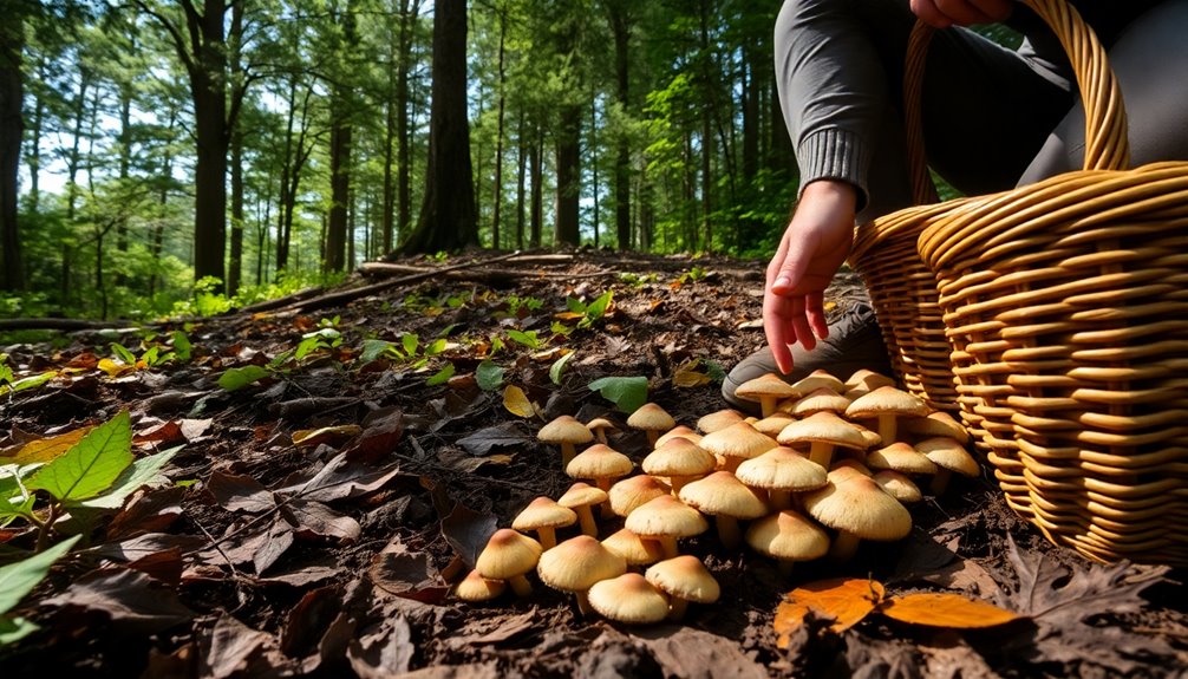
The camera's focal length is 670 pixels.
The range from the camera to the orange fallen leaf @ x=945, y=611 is 33.7 centimeters.
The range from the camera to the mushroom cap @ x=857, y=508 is 39.3 centimeters.
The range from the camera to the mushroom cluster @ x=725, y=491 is 40.7 centimeters.
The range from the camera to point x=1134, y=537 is 36.0 centimeters.
